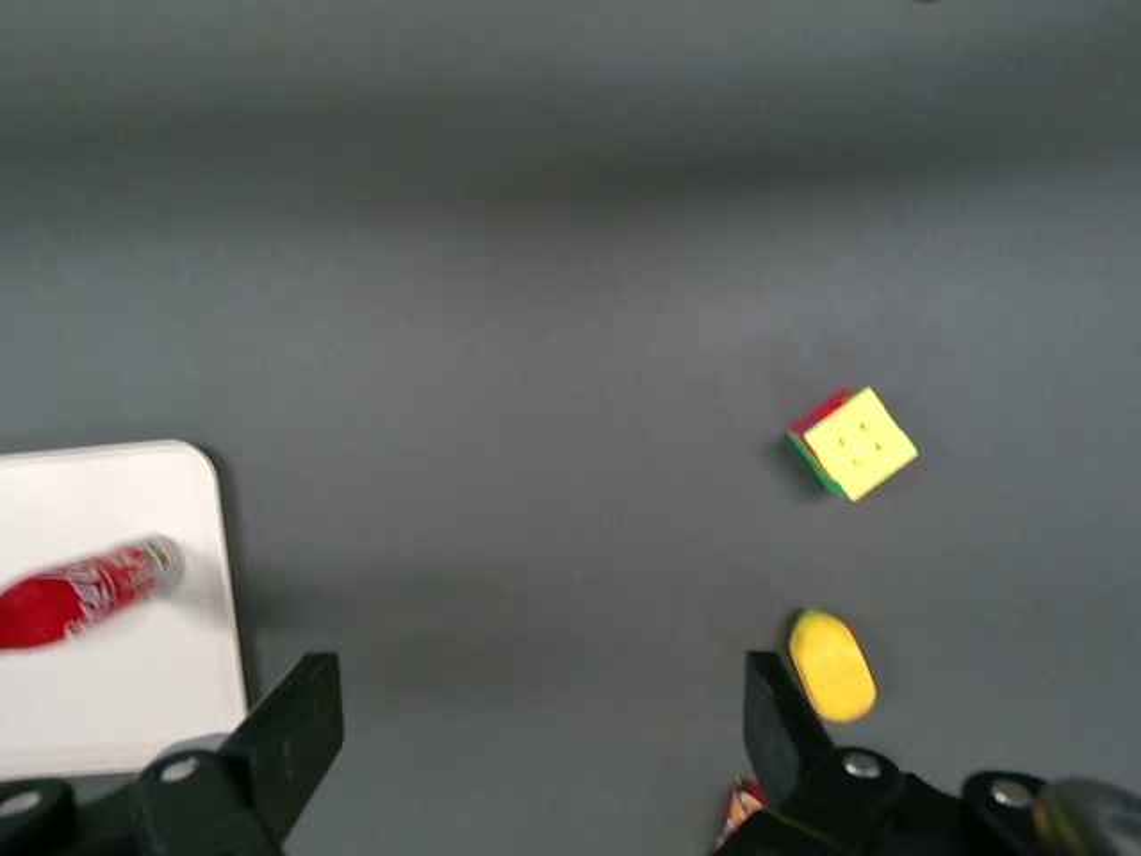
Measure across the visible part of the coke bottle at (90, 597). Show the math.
Actual size ~ 4.8 cm
Opposite edges: (78, 559), (99, 623)
Apparent size = sqrt((99 - 78)**2 + (623 - 559)**2) = 67 px
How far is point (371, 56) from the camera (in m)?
0.528
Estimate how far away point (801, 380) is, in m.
0.527
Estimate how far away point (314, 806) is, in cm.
56.5
